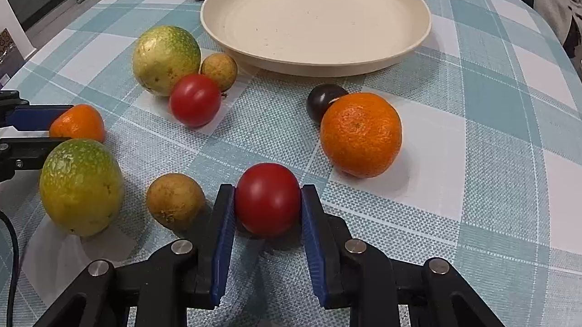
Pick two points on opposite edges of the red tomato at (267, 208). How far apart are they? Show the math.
Physical size ≈ 3.2 cm
Endpoints: (267, 162), (267, 238)
Size in the image = 238 − 162 = 76 px
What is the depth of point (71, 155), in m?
0.11
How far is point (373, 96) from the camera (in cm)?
12.8
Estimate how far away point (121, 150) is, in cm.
16.5
